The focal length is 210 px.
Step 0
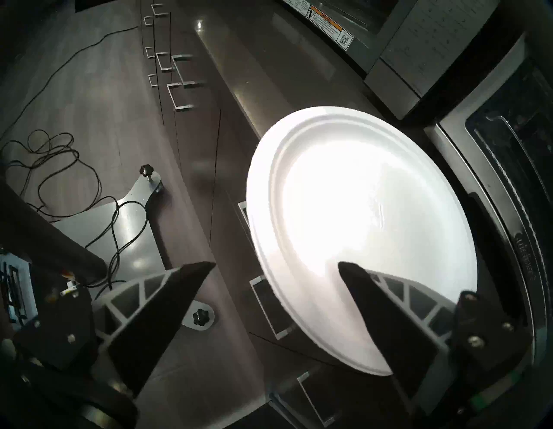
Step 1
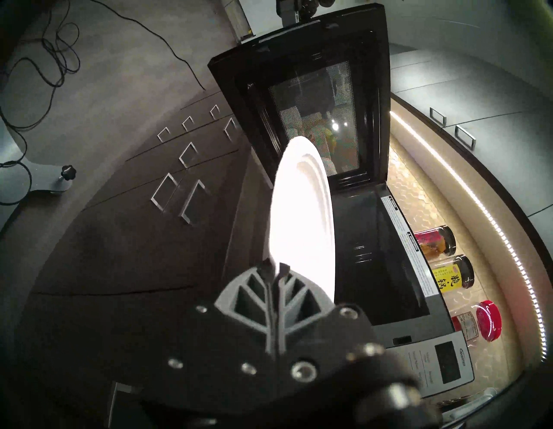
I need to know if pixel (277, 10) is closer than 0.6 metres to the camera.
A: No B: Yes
B
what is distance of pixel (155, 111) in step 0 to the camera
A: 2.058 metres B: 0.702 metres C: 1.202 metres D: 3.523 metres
C
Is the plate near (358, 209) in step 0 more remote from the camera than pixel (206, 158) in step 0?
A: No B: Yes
A
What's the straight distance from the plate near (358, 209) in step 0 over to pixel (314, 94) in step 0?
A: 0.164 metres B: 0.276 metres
A
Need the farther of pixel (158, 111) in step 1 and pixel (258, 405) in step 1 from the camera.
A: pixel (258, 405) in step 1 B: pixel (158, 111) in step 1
B
